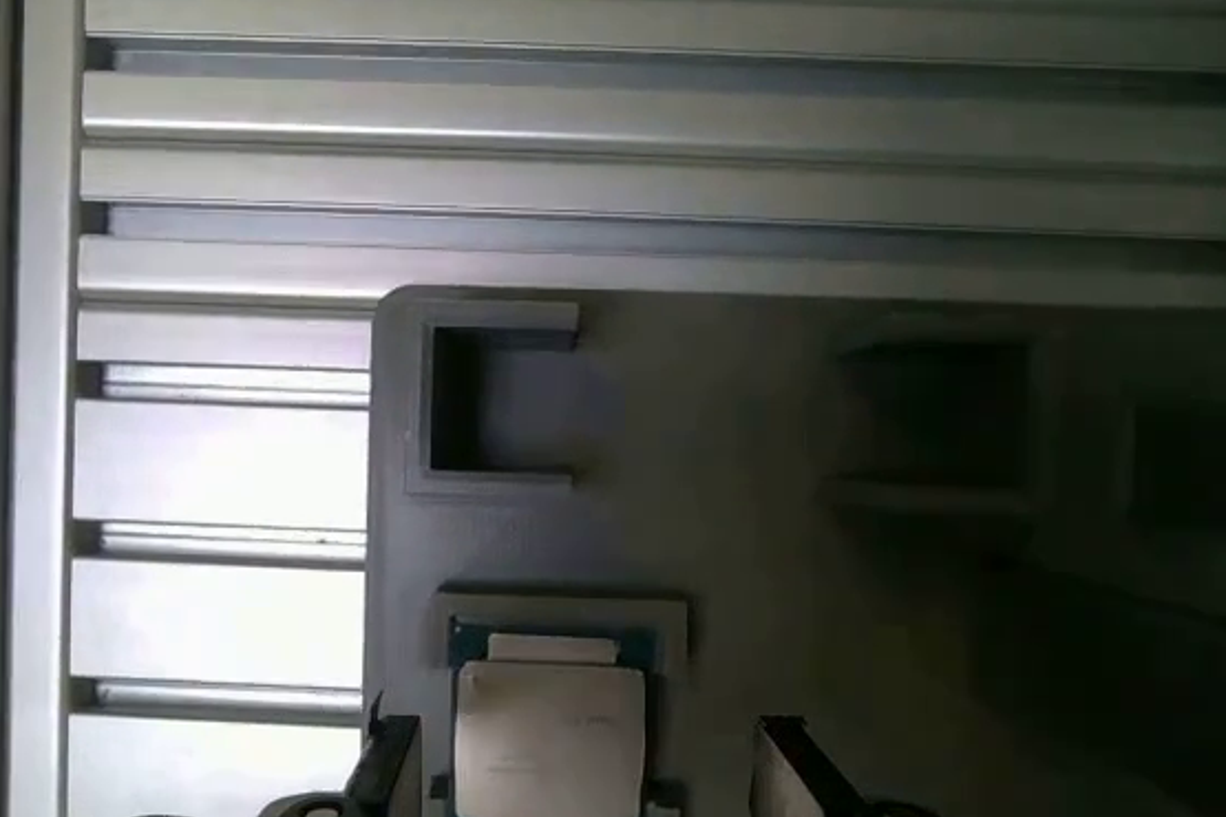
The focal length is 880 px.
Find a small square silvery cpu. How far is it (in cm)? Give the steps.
Pixel: (551, 736)
Edges: (456, 754), (643, 754)
Apparent size = 643 − 456 = 187 px
Physical size ≈ 4.2 cm
Depth = focal length × physical size / apparent size = 880 × 4.2 / 187 = 19.8 cm
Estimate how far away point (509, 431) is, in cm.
20.6
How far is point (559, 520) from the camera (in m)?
0.206
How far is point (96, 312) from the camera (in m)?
0.215
